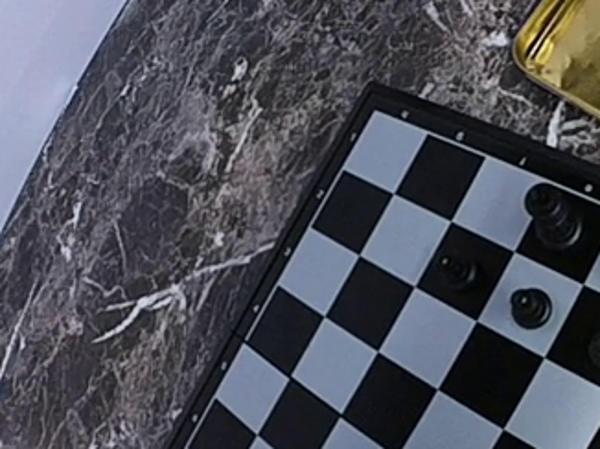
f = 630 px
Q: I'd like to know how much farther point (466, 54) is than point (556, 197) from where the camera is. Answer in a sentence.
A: Along the depth axis, point (466, 54) lies beyond point (556, 197) by 2.9 inches.
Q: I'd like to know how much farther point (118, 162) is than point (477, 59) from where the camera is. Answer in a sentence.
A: Along the depth axis, point (118, 162) lies beyond point (477, 59) by 5.1 inches.
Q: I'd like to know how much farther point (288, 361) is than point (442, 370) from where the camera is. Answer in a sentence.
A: Along the depth axis, point (288, 361) lies beyond point (442, 370) by 1.6 inches.
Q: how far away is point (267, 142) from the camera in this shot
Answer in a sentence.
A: The camera sees point (267, 142) at a depth of 13.9 inches.
